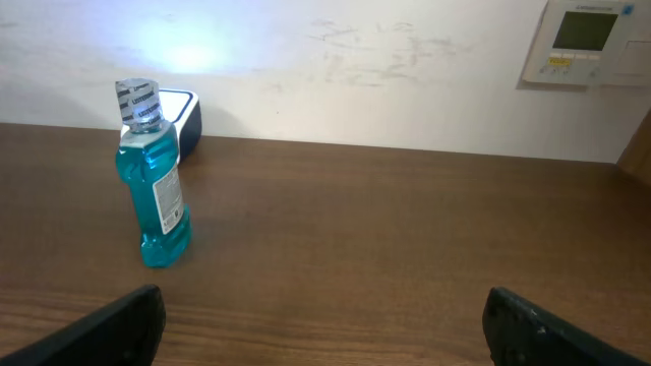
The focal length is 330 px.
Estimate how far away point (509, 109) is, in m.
0.598
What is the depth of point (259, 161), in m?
0.553
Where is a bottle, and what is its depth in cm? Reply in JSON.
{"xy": [148, 151], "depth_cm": 27.2}
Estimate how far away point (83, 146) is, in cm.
55.7
